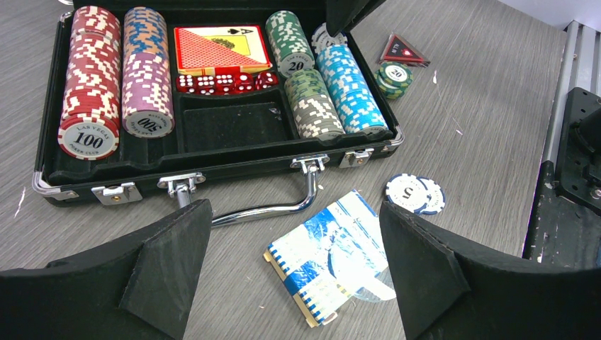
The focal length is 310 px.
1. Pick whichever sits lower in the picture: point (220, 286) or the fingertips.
point (220, 286)
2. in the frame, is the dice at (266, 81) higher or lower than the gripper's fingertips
higher
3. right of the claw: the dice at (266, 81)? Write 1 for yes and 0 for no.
0
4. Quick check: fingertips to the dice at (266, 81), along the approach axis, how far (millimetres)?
184 mm
